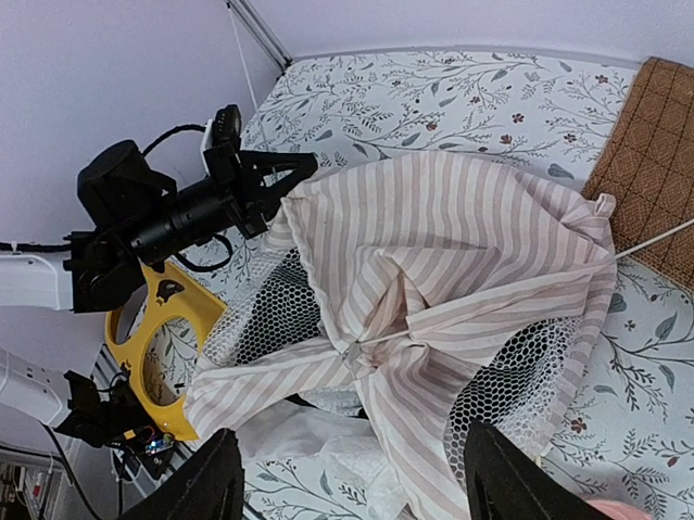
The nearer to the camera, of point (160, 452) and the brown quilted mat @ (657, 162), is the brown quilted mat @ (657, 162).
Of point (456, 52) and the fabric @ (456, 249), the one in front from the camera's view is the fabric @ (456, 249).
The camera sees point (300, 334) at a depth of thirteen inches.
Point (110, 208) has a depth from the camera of eleven inches.
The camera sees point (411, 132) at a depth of nineteen inches.
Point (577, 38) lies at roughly sixteen inches from the camera.
